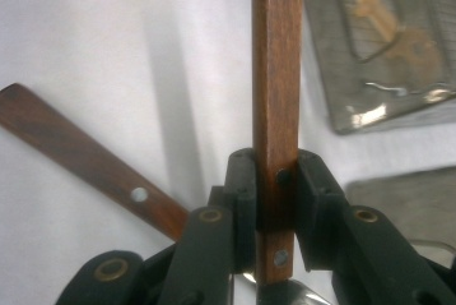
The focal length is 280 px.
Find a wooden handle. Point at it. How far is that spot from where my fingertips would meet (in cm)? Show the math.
Where the fingertips would meet: pixel (269, 169), depth ≈ 11.2 cm
Wooden handle: pixel (17, 109), depth ≈ 10.0 cm
Forward = object depth − fingertip depth = 10.0 − 11.2 = -1.2 cm
Right of the fingertips ≈ -9.3 cm
Down from the fingertips ≈ -2.3 cm
Total distance = √(forward² + right² + down²) = √((-1.2)² + (-9.3)² + (-2.3)²) = 9.7 cm
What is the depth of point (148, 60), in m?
0.136
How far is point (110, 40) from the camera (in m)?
0.129
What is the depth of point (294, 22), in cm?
7.3
